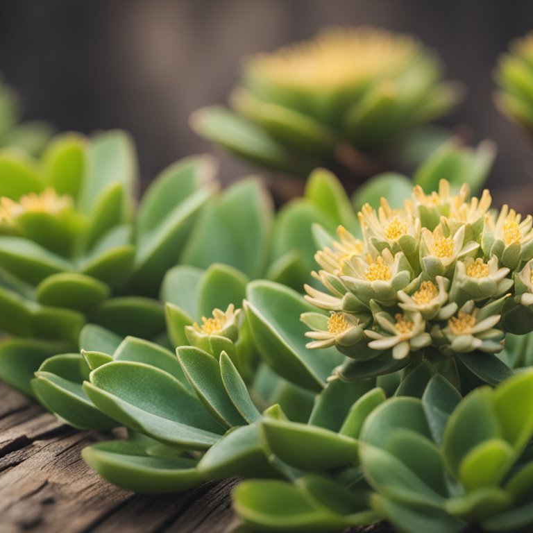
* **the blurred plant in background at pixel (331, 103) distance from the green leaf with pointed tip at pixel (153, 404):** 0.124m
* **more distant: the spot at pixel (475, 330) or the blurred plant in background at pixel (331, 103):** the blurred plant in background at pixel (331, 103)
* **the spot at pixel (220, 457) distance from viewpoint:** 0.228m
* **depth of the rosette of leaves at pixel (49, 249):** 0.289m
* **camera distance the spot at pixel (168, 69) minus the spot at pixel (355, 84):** 0.134m
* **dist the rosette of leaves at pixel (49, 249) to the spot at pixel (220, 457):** 0.082m
